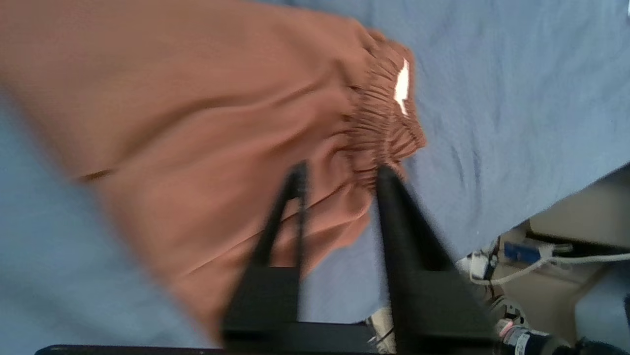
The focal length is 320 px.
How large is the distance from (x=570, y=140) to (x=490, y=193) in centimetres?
21.6

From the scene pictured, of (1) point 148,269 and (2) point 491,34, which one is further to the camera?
(2) point 491,34

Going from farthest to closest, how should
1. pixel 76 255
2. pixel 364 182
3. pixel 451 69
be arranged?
pixel 451 69 → pixel 364 182 → pixel 76 255

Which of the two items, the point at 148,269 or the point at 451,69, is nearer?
the point at 148,269

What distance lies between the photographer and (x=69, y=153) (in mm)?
201

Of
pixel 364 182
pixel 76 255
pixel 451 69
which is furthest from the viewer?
pixel 451 69

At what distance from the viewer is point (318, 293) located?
0.327 m

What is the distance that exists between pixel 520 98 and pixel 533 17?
0.132 metres

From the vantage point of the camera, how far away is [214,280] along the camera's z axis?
26.0cm

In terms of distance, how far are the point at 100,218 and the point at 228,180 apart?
93mm

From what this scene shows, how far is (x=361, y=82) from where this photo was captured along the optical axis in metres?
0.294

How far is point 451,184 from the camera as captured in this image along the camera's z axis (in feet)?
1.369

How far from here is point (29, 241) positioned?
20.7 centimetres

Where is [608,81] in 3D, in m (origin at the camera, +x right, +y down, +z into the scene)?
(0.529, -0.182, 0.572)

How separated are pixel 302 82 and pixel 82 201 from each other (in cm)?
18.9

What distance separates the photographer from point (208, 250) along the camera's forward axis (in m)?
0.252

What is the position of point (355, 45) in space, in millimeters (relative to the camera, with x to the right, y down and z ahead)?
(37, -126, 295)

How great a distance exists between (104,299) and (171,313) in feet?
0.162

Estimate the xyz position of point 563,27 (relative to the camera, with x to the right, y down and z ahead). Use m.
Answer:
(0.401, -0.249, 0.510)

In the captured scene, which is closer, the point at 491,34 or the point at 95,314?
the point at 95,314

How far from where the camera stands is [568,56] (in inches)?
20.55

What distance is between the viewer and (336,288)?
1.109ft

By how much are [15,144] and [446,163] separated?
41.6 cm
